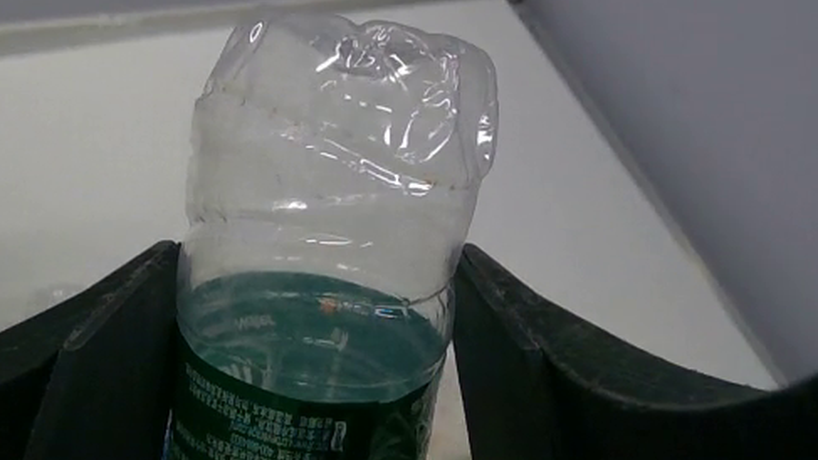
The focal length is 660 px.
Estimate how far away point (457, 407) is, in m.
0.489
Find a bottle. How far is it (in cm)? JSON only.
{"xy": [343, 136], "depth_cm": 14.3}
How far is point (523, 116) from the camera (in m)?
0.798
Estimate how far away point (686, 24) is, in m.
0.725
